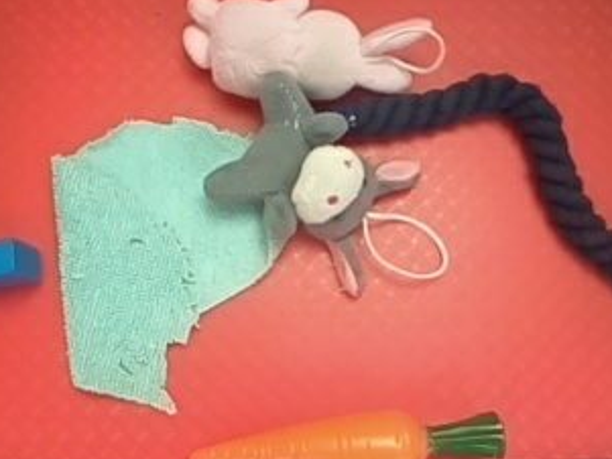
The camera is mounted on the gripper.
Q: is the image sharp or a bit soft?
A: A bit soft
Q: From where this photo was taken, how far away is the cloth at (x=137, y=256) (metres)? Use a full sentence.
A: The cloth at (x=137, y=256) has a depth from the camera of 0.285 metres.
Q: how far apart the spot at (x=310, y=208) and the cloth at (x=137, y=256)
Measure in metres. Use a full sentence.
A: A straight line from the spot at (x=310, y=208) to the cloth at (x=137, y=256) would be 0.078 metres long.
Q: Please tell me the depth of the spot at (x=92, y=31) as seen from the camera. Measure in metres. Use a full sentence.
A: The depth of the spot at (x=92, y=31) is 0.310 metres.
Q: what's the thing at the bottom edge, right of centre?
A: It's an orange toy carrot with a green top.
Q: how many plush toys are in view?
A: Two
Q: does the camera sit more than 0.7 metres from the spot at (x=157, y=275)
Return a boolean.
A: false
